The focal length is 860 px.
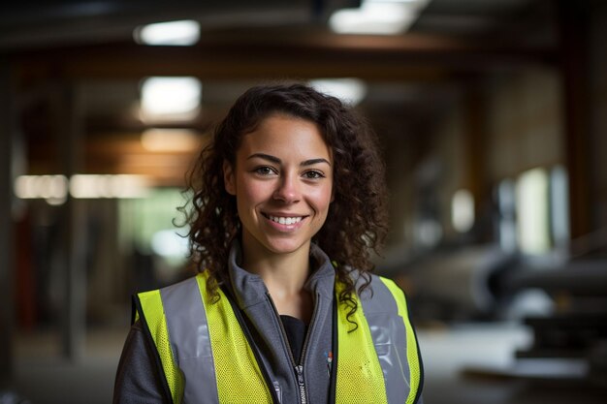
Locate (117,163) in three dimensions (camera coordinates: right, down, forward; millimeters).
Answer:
(-6063, -1267, 27969)

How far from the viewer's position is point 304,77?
15383 mm

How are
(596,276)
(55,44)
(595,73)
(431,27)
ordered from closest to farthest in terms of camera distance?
(596,276) → (55,44) → (595,73) → (431,27)

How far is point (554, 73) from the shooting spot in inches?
567

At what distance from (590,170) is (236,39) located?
7.03 metres

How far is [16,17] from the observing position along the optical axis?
6348 millimetres

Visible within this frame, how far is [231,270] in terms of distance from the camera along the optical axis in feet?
5.90

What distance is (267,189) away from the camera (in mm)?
1744

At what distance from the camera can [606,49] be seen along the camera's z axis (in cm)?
1357

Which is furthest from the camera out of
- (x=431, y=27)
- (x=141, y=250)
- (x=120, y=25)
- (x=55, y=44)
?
(x=141, y=250)

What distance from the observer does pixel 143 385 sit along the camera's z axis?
65.1 inches

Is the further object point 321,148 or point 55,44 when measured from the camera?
point 55,44

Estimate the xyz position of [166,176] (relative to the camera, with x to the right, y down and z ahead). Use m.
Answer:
(-4.76, -0.88, 29.73)

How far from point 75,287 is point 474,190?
10649 millimetres

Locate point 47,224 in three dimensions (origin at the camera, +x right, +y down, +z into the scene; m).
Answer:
(-7.00, 0.61, 23.45)

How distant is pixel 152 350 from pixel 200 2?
501 centimetres

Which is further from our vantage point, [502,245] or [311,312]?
[502,245]

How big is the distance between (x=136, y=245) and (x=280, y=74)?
15.3 m

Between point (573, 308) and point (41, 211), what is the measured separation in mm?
17391

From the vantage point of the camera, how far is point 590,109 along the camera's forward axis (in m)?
13.9

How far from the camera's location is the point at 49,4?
621cm

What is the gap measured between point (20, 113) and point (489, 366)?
1195 cm

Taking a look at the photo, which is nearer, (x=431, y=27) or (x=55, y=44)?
(x=55, y=44)
